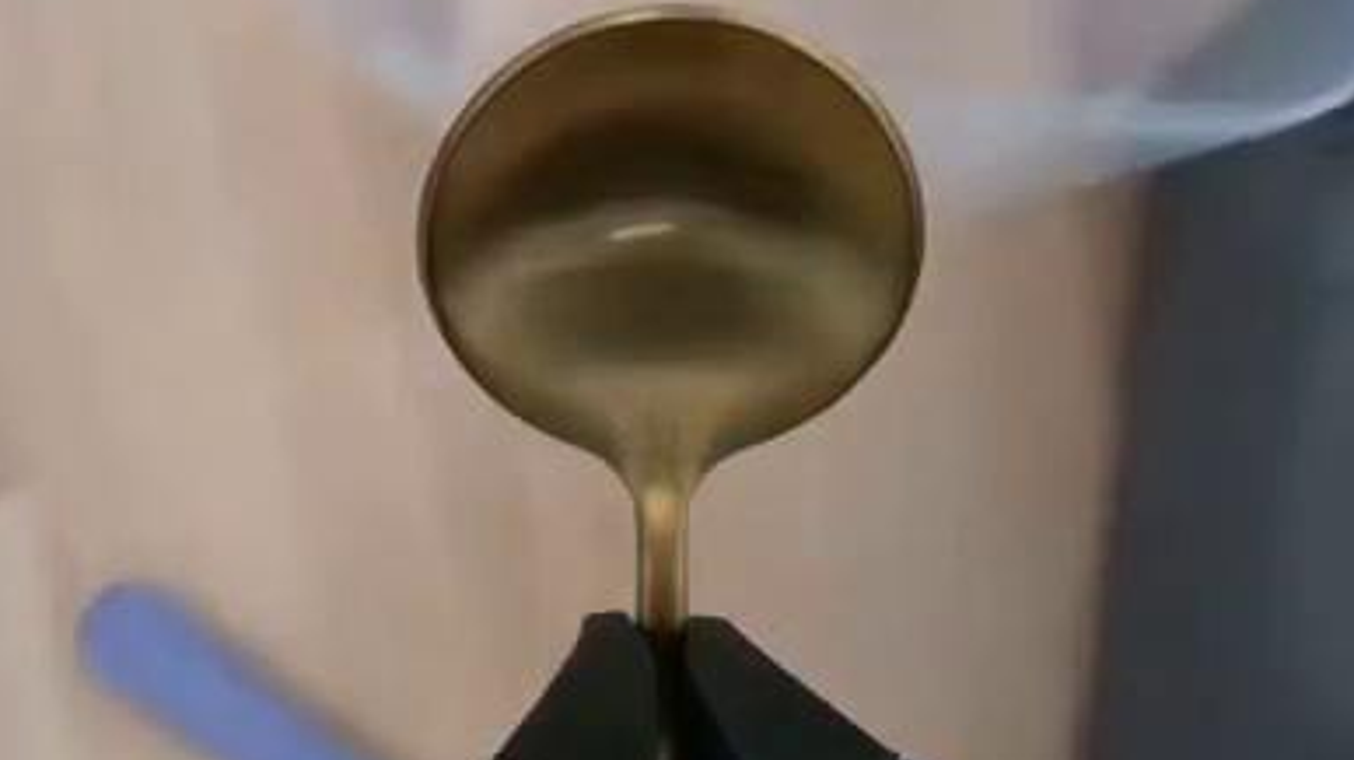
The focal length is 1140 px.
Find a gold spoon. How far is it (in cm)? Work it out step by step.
Position in the image: (673, 225)
Opposite edges: (437, 155), (821, 412)
Apparent span = √((821 − 437)² + (412 − 155)²) = 462 px
Real span ≈ 3.9 cm
Distance from the camera = focal length × real span ÷ apparent span = 1140 × 3.9 ÷ 462 = 9.6 cm
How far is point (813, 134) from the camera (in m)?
0.093
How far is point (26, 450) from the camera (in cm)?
20.8
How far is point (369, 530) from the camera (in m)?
0.209
